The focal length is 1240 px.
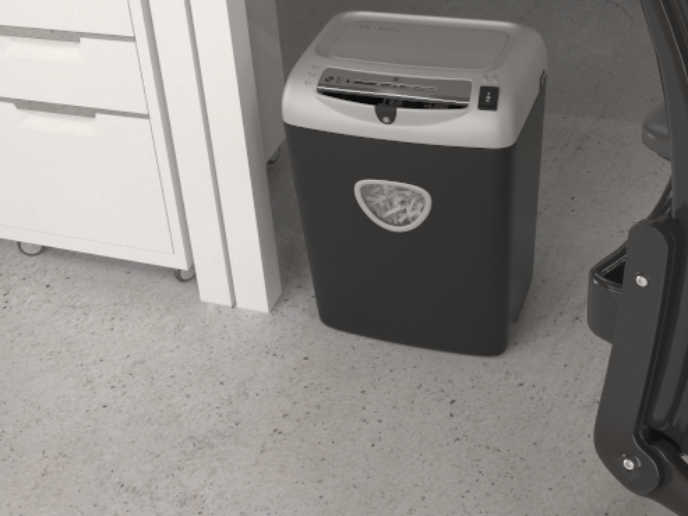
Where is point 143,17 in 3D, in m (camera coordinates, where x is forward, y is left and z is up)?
(1.76, 0.29, 0.35)

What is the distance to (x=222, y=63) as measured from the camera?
1.76 metres

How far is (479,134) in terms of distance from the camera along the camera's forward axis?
5.40 feet

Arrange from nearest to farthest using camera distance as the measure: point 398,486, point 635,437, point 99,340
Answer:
point 635,437 < point 398,486 < point 99,340

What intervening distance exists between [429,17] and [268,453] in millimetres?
673

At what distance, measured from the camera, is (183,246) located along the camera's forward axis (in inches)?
78.9

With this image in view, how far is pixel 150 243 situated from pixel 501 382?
2.00 feet

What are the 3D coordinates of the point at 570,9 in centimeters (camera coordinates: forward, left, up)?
(284, -52, 57)

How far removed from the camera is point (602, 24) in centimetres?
276

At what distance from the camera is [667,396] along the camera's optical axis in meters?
1.10

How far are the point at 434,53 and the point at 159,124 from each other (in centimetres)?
44

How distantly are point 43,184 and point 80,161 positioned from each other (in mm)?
103

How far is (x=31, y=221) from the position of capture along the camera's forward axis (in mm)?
2093

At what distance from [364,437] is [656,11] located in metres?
0.96

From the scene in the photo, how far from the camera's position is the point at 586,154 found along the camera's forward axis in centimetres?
234

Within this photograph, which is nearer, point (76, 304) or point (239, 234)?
point (239, 234)

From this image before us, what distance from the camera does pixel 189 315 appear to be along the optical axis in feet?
6.67

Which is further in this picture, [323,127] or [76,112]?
[76,112]

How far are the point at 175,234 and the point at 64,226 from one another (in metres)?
0.22

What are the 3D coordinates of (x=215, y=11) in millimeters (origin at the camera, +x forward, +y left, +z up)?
(1707, 180, 345)

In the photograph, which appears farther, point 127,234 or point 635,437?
point 127,234

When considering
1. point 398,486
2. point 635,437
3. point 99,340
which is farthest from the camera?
point 99,340

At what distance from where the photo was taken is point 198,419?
6.02ft
